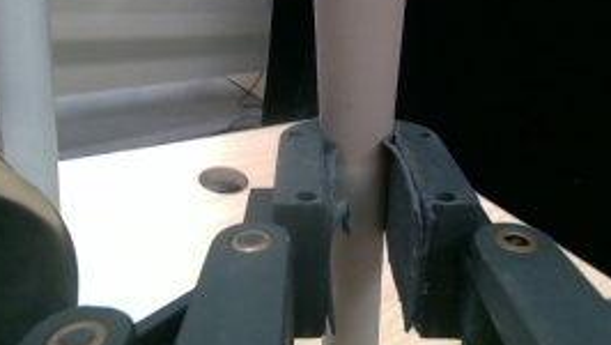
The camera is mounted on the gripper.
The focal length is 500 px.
So how far away from us is pixel (129, 93) in this picture?
Answer: 1.94 m
depth of pixel (538, 185)
Answer: 1.20 m
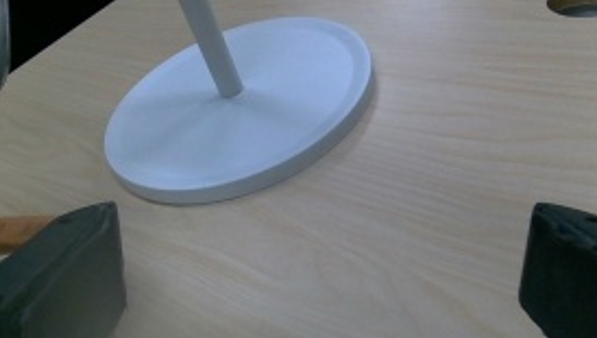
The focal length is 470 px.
So how far away from us is pixel (184, 77) in this picture?
Answer: 0.39 m
depth of pixel (133, 299)
Answer: 0.24 m
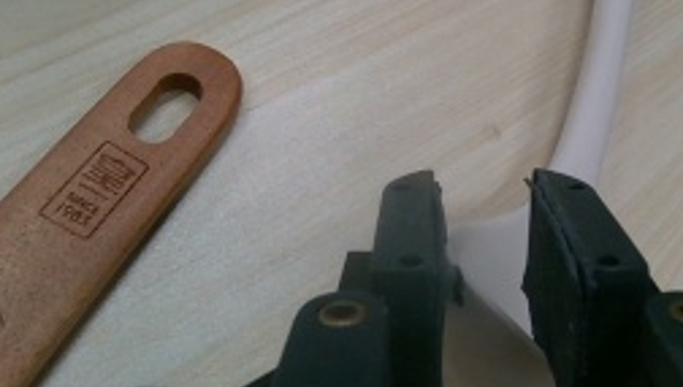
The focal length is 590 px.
So how far away from us is pixel (147, 69) in this picture?
Answer: 0.14 m
depth of pixel (435, 358)
Answer: 0.07 m
